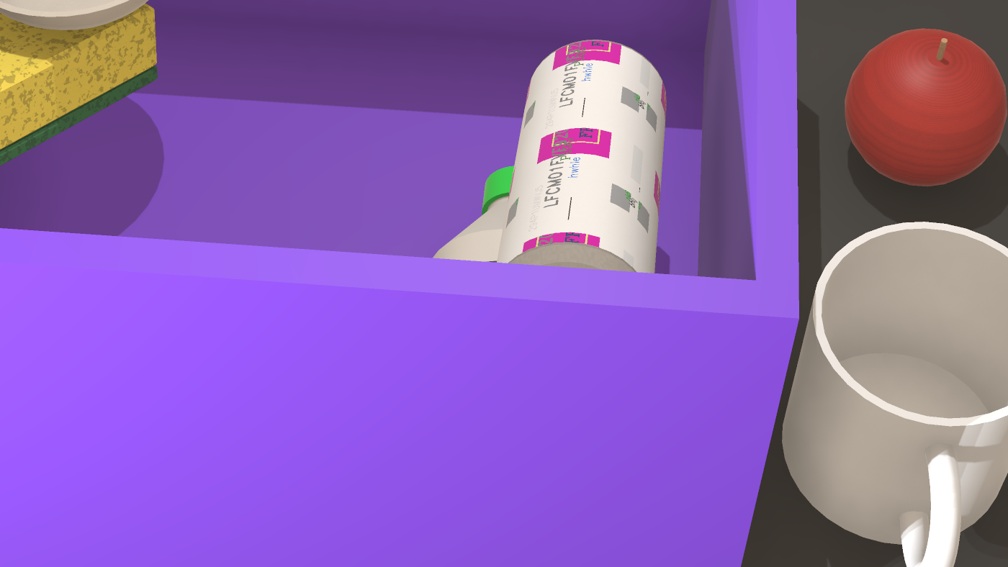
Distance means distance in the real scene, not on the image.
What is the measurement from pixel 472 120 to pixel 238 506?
0.263m

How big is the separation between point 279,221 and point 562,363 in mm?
289

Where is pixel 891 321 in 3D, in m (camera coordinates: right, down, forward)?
(0.147, 0.014, 0.690)

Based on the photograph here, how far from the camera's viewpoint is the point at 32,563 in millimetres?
613

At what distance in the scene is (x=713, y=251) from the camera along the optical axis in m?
0.644

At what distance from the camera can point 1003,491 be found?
67.7 cm

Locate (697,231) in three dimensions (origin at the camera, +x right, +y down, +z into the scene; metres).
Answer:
(0.079, -0.021, 0.744)

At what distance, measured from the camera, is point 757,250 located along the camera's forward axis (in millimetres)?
469

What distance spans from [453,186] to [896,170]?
0.181m

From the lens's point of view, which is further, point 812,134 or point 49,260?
point 812,134

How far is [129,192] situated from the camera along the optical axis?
756 mm

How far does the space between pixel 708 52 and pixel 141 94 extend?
0.803 feet

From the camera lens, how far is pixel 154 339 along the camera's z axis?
0.491 meters

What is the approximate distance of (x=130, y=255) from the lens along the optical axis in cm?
46.8

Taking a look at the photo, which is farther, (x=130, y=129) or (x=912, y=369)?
(x=130, y=129)

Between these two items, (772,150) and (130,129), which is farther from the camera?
(130,129)

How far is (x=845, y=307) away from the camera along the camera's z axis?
0.671m
